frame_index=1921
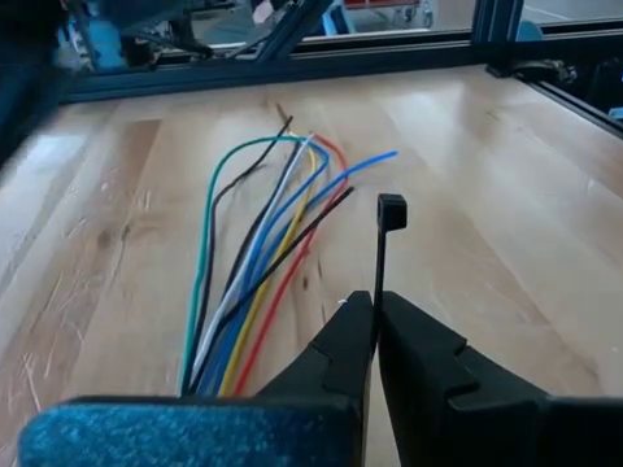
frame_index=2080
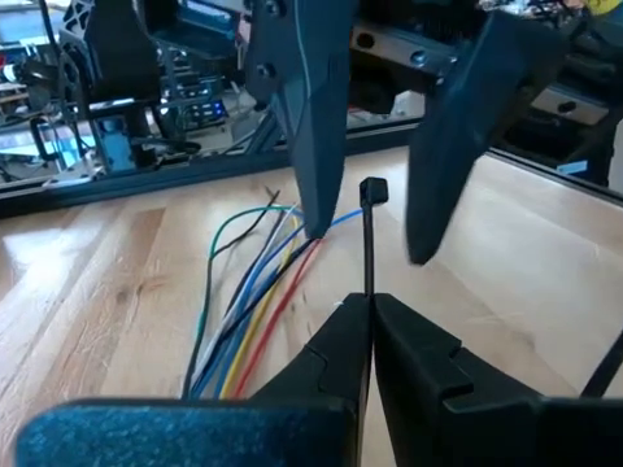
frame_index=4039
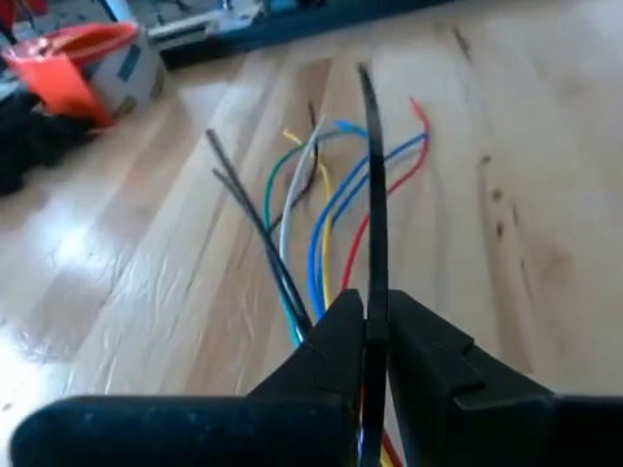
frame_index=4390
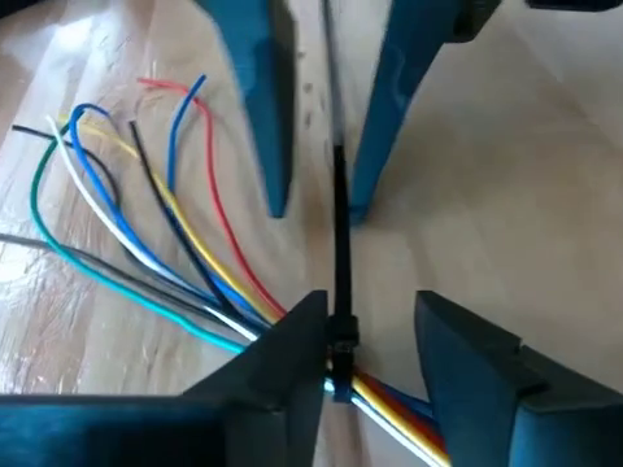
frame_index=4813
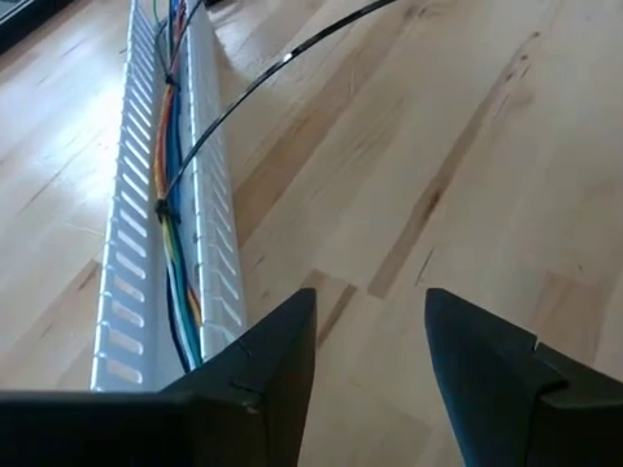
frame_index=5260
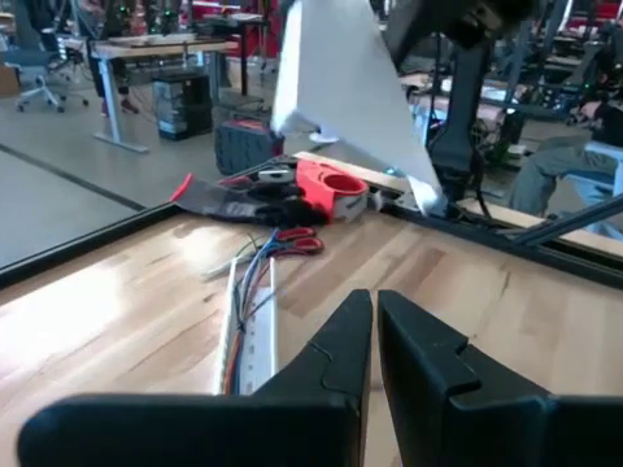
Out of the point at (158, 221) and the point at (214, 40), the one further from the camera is the point at (214, 40).
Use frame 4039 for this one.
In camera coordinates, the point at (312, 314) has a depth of 159 mm.
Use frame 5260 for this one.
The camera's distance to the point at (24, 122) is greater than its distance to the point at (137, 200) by 1333 mm.
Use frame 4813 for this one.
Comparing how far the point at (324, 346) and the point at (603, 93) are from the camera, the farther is the point at (603, 93).
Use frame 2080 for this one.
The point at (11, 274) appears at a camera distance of 310 mm.
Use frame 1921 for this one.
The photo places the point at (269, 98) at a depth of 379 mm.
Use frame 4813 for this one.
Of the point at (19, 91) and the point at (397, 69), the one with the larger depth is the point at (19, 91).
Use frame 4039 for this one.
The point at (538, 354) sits 123 mm from the camera.
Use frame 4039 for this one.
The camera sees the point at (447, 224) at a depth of 172 mm.
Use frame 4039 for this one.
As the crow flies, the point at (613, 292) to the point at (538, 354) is 34 mm.
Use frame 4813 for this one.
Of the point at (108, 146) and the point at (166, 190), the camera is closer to the point at (166, 190).
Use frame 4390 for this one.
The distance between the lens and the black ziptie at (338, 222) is 137 mm.
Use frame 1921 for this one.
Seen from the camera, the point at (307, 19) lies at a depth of 383 mm.
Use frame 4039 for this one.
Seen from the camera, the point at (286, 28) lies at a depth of 393 mm.
